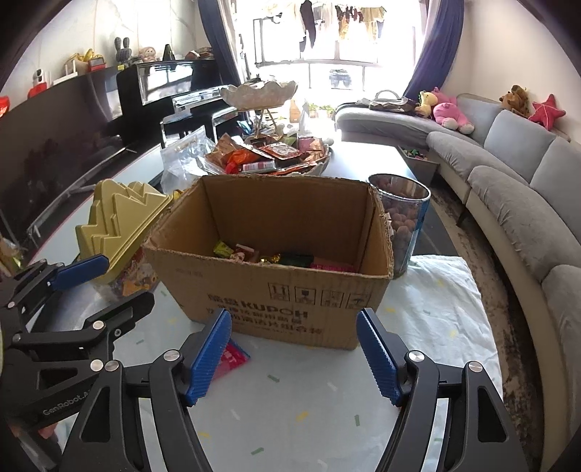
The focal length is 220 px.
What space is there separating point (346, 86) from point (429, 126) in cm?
259.9

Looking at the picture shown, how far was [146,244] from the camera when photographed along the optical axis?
0.614 feet

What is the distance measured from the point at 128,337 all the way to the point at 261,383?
0.731ft

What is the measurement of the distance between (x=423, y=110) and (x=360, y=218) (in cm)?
221.4

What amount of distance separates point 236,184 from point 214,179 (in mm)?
35

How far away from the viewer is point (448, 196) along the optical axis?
1303 millimetres

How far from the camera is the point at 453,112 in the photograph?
1.388 m

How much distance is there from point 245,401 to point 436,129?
1.983 m

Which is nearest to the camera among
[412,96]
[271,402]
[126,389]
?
[126,389]

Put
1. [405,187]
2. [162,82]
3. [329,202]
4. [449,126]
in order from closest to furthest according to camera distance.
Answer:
[329,202] → [405,187] → [162,82] → [449,126]

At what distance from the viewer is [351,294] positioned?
0.164m

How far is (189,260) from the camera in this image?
0.579ft

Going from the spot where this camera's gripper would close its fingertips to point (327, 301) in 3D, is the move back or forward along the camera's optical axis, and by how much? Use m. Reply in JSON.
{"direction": "forward", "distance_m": 0.048}

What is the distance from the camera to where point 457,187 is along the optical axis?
3.412 feet

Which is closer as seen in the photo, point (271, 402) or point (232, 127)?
point (271, 402)

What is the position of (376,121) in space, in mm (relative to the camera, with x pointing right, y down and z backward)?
(634, -986, -1422)

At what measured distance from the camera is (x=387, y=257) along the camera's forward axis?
0.165 metres

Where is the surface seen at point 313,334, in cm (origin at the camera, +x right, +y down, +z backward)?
(2.1, 9.2, -23.1)

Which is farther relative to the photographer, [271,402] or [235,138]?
[235,138]

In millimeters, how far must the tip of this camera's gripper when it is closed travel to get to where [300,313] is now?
74

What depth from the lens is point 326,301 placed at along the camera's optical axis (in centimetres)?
17.7

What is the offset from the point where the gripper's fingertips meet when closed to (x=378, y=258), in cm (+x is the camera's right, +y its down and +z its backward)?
(7.6, -2.9, -6.3)

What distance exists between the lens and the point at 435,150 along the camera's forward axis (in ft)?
4.091

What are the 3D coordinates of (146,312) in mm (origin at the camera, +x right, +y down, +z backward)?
(-97, 41, -120)

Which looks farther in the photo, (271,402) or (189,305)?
(189,305)

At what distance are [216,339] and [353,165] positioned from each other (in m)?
0.702

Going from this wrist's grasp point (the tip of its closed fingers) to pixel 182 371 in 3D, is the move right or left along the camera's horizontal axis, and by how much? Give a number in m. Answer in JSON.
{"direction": "left", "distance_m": 0.042}
